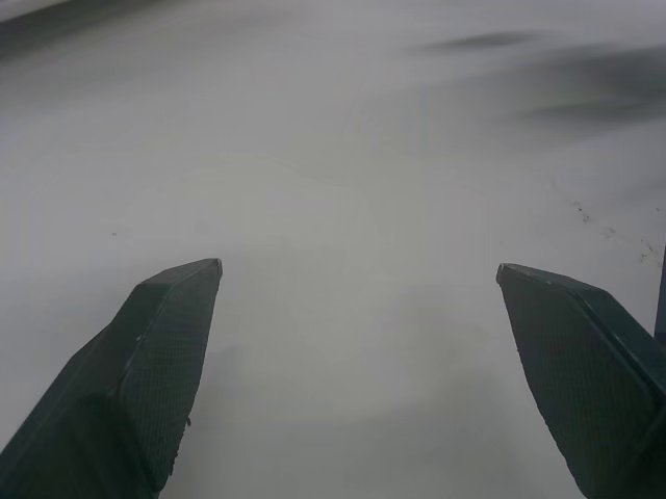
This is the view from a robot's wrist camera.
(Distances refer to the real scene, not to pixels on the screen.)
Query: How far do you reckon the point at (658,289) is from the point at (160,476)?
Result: 15.8 cm.
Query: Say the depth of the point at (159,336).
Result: 6.8 cm.
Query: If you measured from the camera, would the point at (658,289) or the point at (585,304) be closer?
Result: The point at (585,304).
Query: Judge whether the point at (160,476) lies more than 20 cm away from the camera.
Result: No.
